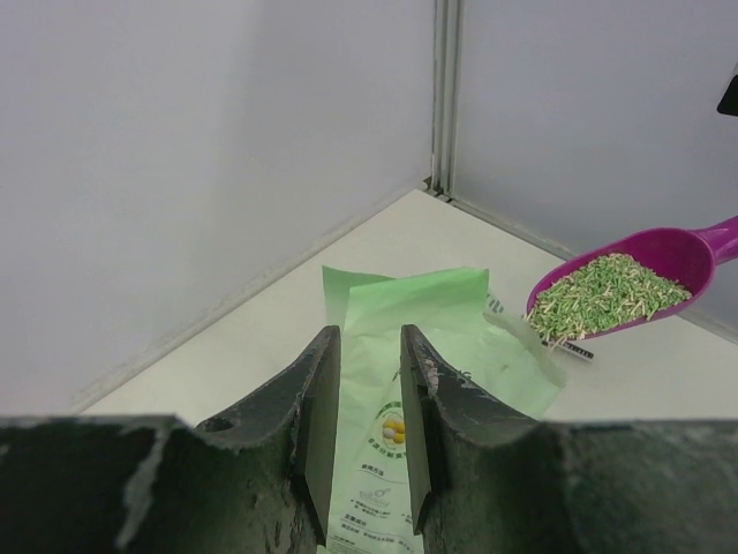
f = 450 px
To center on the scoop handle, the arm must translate right.
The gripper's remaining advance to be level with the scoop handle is five inches.
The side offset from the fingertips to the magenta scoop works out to eight inches right.
